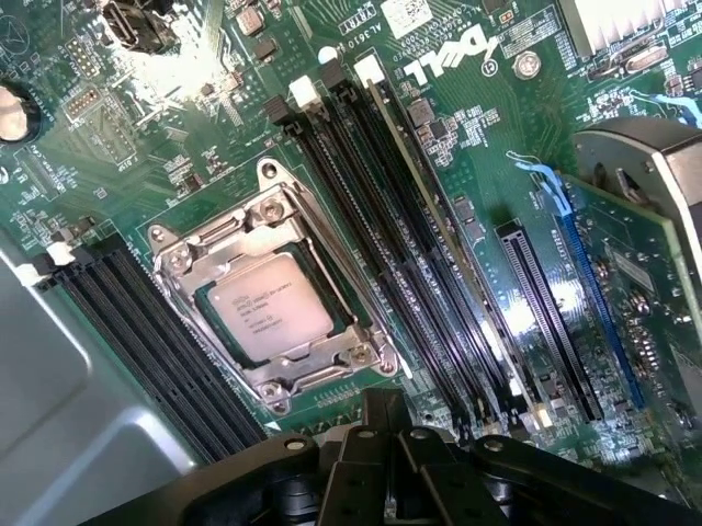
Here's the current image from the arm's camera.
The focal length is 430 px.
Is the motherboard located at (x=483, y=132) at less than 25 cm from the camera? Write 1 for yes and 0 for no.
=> 1
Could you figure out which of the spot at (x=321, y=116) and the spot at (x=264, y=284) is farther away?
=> The spot at (x=264, y=284)
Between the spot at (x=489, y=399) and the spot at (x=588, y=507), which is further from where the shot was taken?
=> The spot at (x=489, y=399)
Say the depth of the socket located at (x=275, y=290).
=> Around 17.1 cm
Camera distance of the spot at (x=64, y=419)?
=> Around 17.8 cm
